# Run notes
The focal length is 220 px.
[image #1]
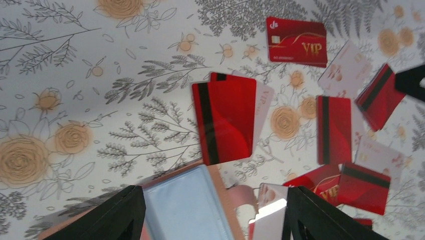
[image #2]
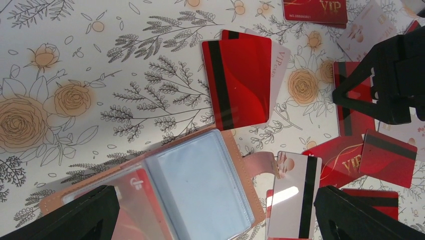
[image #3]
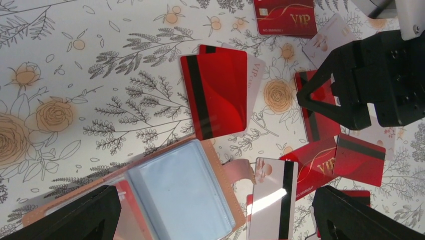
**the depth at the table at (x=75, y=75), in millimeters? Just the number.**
186

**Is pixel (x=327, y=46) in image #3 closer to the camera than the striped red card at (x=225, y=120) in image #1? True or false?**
false

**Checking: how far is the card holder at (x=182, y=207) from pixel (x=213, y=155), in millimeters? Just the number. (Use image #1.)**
58

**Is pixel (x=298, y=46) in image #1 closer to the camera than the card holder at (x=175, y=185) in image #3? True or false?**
false

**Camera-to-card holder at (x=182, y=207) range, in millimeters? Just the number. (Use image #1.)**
204

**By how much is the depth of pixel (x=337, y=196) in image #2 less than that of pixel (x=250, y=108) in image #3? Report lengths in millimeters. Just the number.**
157

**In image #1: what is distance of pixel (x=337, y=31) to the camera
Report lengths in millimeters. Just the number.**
287

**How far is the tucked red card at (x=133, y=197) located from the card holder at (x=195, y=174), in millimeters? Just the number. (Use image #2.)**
52

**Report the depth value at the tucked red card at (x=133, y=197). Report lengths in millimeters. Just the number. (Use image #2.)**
171

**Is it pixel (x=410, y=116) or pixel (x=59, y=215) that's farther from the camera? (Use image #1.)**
pixel (x=410, y=116)

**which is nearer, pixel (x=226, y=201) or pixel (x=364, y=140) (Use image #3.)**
pixel (x=226, y=201)

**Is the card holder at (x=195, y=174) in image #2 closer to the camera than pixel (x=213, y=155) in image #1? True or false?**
true

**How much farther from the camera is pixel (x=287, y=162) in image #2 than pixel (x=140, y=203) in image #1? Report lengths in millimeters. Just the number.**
130

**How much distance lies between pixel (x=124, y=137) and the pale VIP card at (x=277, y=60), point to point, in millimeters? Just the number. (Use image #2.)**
166

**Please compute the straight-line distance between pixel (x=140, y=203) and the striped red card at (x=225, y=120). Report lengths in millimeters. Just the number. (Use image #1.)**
149

